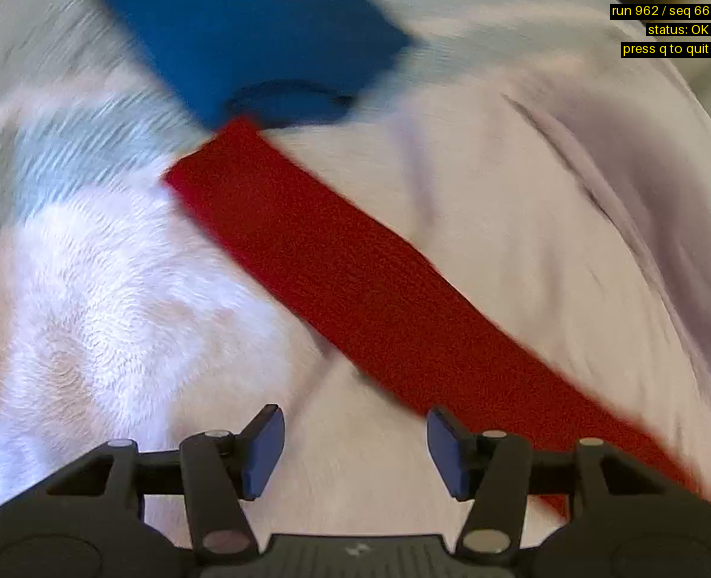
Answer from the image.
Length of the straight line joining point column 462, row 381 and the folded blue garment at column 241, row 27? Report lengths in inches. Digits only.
11.7
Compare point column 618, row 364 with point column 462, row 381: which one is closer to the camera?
point column 462, row 381
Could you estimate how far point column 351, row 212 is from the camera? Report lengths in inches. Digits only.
11.9
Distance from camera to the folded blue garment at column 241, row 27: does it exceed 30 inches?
No
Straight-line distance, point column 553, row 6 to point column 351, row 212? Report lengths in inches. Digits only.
21.9
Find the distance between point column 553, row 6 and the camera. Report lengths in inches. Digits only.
21.3
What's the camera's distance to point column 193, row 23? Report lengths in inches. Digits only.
10.1
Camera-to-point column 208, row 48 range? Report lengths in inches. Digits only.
10.1
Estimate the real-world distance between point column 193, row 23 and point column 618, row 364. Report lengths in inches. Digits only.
18.5
